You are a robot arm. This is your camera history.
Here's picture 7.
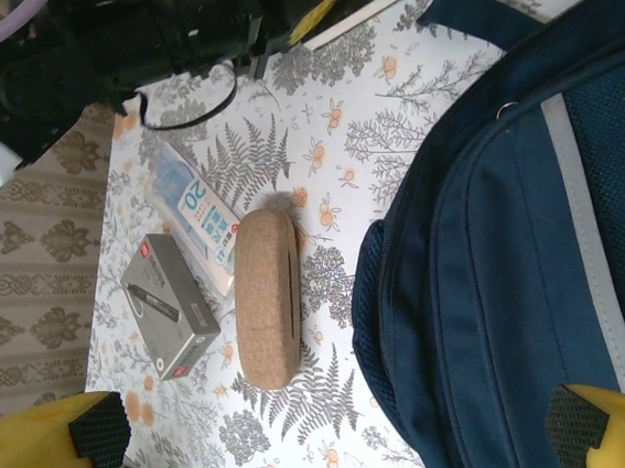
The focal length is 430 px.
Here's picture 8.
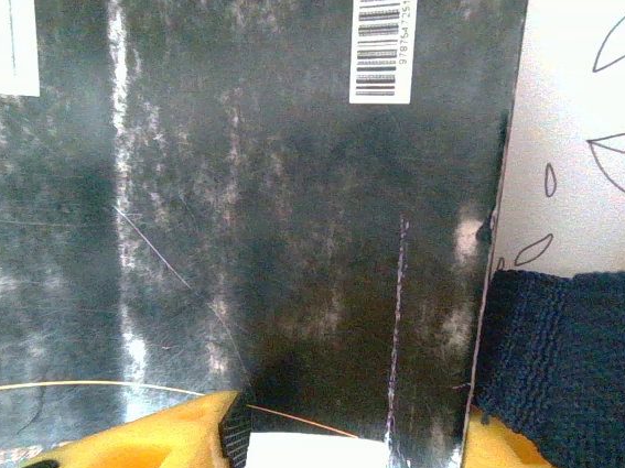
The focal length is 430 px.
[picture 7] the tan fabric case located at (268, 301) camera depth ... 36.6 cm
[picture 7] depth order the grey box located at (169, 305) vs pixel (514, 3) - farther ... the grey box located at (169, 305)
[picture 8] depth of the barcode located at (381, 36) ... 6.9 cm
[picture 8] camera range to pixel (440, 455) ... 7.6 cm
